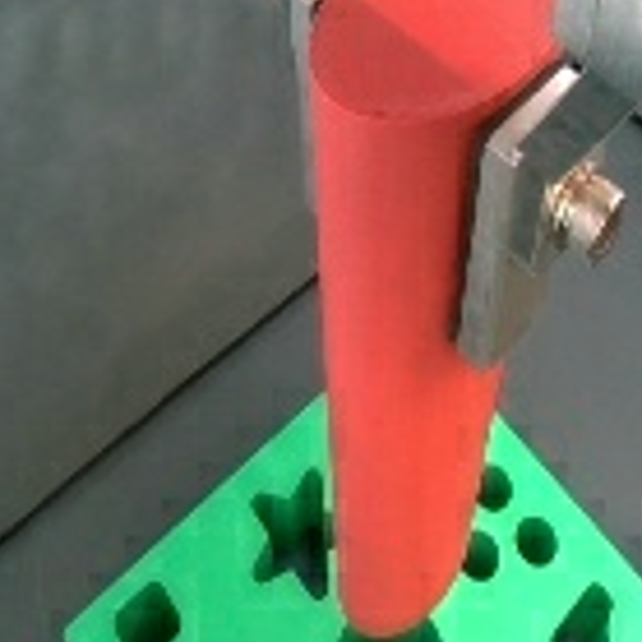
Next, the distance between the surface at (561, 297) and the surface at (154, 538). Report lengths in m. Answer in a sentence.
From the surface at (561, 297) to the surface at (154, 538) it is 0.303 m.
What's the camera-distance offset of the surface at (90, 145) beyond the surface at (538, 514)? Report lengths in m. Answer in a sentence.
The surface at (90, 145) is farther from the camera than the surface at (538, 514) by 0.058 m.
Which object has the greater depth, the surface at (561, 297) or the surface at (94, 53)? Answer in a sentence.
In this photo, of the surface at (561, 297) and the surface at (94, 53), the more distant one is the surface at (561, 297).
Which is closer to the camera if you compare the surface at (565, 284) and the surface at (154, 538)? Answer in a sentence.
Between the surface at (565, 284) and the surface at (154, 538), the one closer to the camera is the surface at (154, 538).
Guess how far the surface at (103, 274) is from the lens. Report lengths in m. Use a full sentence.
The camera's distance to the surface at (103, 274) comes out to 0.438 m.
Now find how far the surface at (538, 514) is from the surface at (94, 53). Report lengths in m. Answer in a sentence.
The actual distance between the surface at (94, 53) and the surface at (538, 514) is close to 0.312 m.
